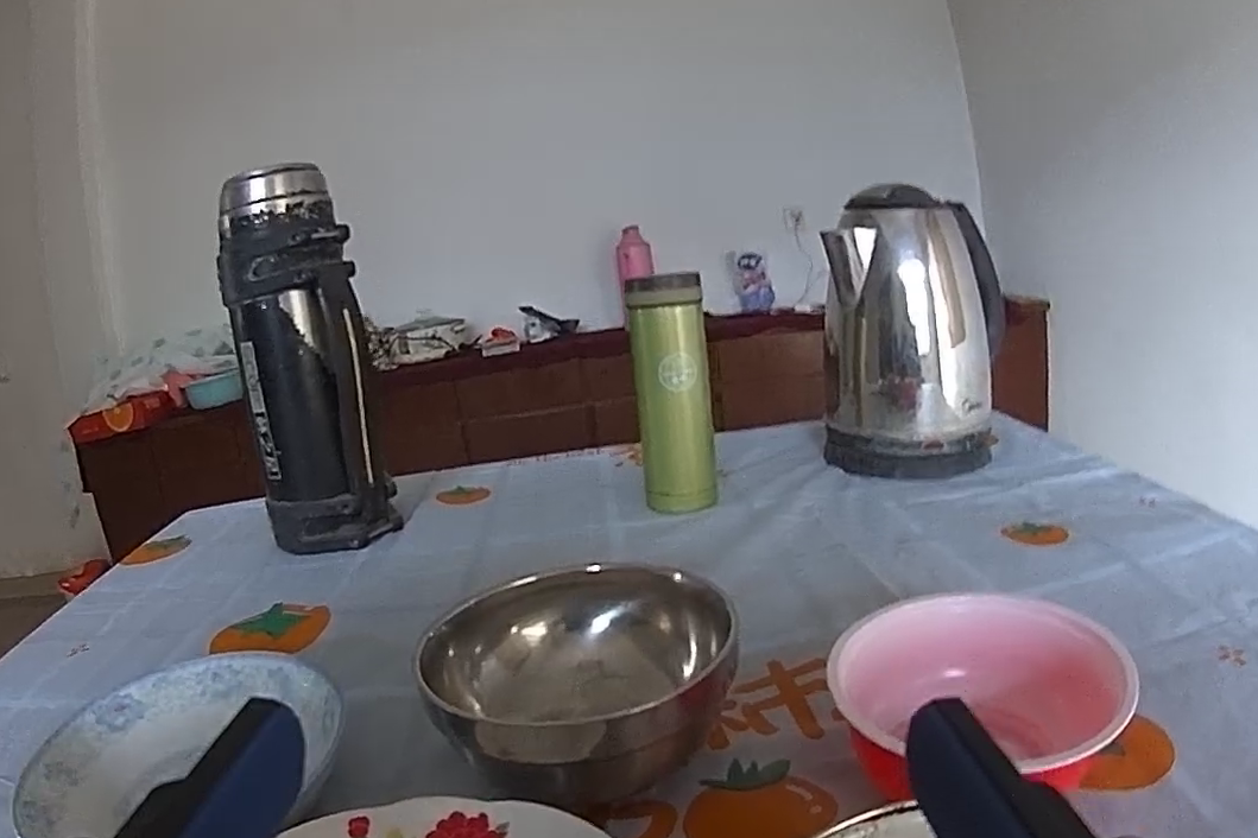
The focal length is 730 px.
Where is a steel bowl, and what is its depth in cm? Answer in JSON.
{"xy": [573, 684], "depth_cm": 29.7}
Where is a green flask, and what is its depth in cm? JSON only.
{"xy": [665, 304], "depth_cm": 53.4}
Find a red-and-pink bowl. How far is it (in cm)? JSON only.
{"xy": [1048, 679], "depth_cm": 24.2}
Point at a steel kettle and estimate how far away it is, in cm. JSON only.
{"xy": [916, 304], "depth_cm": 55.3}
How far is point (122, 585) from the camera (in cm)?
57.5
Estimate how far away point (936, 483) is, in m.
0.56
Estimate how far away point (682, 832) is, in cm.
24.6
